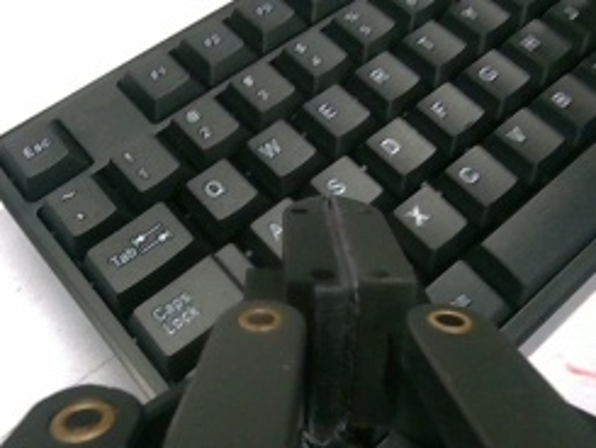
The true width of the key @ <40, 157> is 18 millimeters.
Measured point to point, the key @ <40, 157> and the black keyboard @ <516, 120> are 122 millimeters apart.
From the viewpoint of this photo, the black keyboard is 137 millimeters away.
